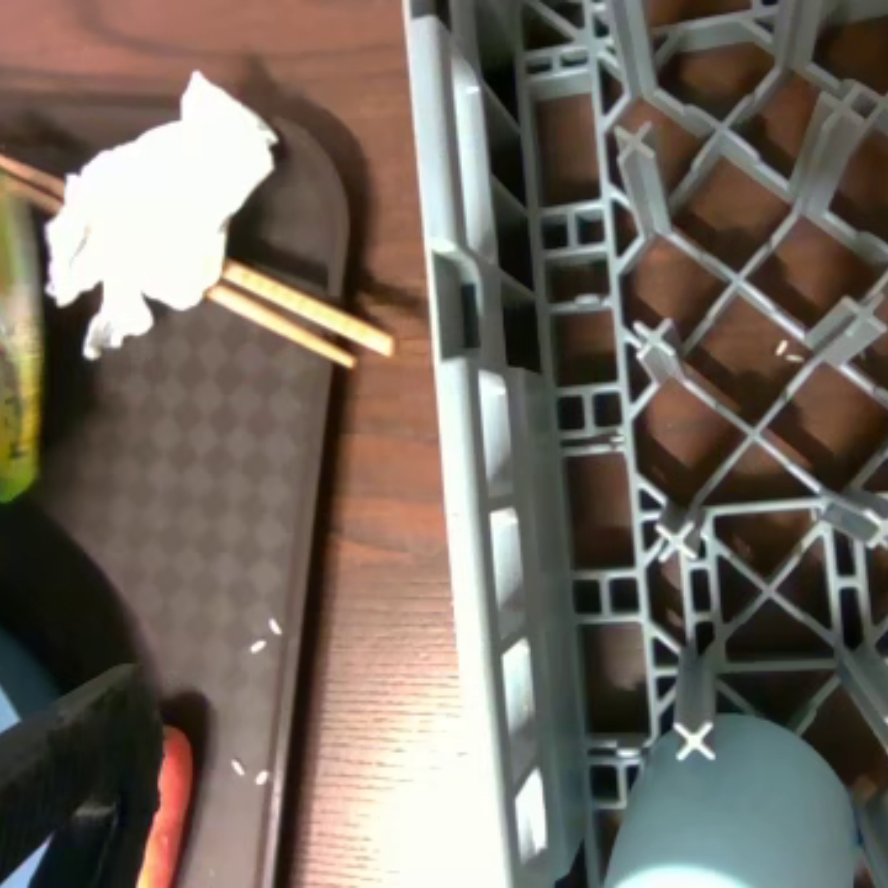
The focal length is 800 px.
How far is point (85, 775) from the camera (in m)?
0.081
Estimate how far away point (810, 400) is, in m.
0.286
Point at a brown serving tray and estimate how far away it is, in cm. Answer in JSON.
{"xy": [144, 558], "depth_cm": 34.1}
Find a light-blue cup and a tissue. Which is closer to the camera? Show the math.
Light-blue cup: at (741, 817), depth: about 21.0 cm
Tissue: at (139, 230), depth: about 31.7 cm
Depths: 21.0 < 31.7
Closer to the camera: light-blue cup
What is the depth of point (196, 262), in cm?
31.2
